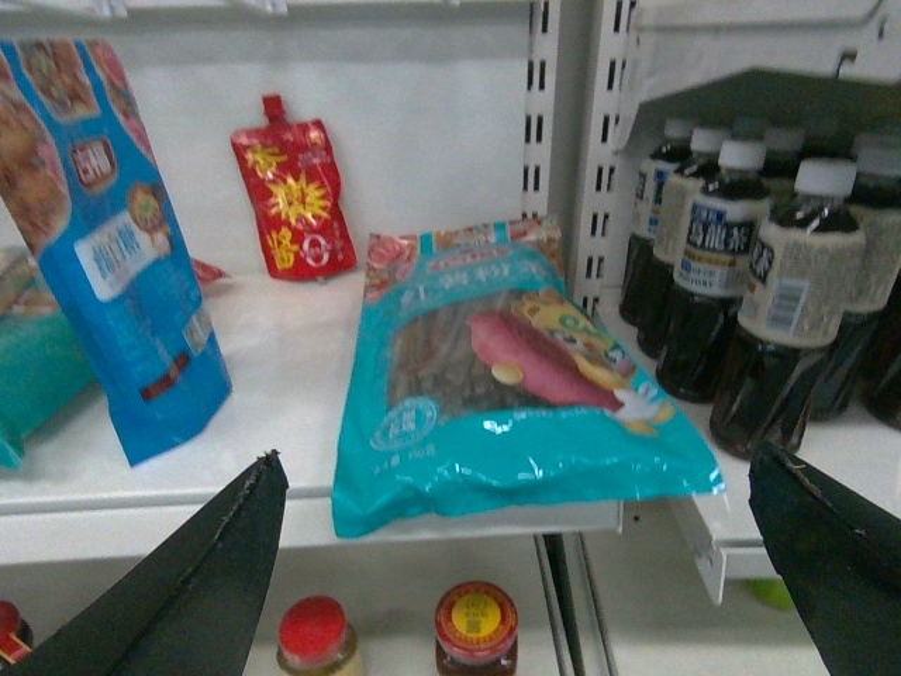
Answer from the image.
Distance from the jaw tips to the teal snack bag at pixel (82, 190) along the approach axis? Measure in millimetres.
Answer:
221 mm
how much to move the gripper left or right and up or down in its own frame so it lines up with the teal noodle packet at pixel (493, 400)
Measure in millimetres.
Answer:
right by 10 mm / down by 118 mm
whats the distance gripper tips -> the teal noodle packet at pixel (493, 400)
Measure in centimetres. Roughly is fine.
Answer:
22 cm
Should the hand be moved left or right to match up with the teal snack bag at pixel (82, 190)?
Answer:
left
